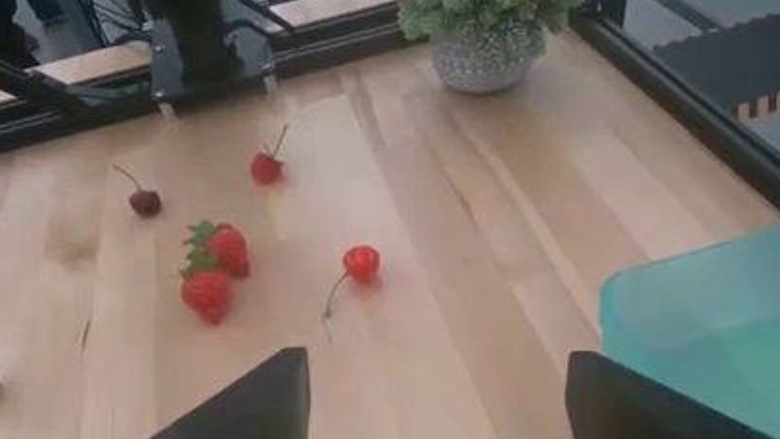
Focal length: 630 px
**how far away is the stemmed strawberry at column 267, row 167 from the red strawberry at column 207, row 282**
I'd say 5.7 inches.

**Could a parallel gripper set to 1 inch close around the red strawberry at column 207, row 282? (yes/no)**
No

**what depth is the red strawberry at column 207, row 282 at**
Around 16.3 inches.

